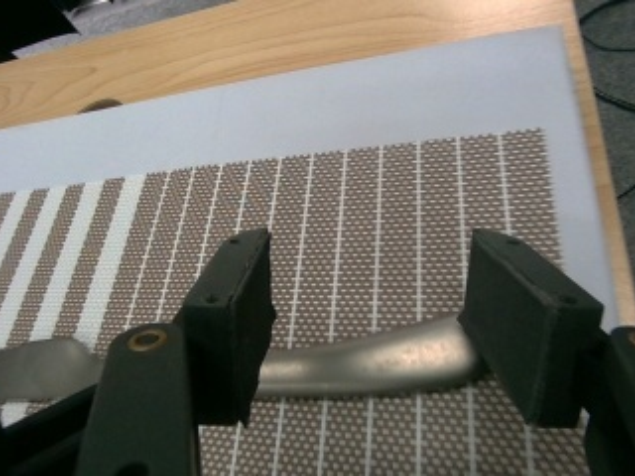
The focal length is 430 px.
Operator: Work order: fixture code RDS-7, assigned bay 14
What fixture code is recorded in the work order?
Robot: RDS-7
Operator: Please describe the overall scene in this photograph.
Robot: Two dark gripper fingers extend over a brown and white striped woven mat, with a smooth, grey metallic object lying across it. The mat rests on a pale sheet on top of a light wooden table. Grey flooring and dark cables are visible beyond the edge of the table.
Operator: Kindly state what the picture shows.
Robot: The picture shows a dark two-fingered gripper positioned around a metallic utensil-like object on a striped woven mat.
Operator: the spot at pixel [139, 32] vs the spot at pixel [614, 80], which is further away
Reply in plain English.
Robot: That would be the spot at pixel [614, 80].
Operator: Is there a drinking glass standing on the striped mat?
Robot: No, there is no drinking glass on the striped mat.
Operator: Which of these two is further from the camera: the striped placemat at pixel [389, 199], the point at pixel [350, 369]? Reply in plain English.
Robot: the striped placemat
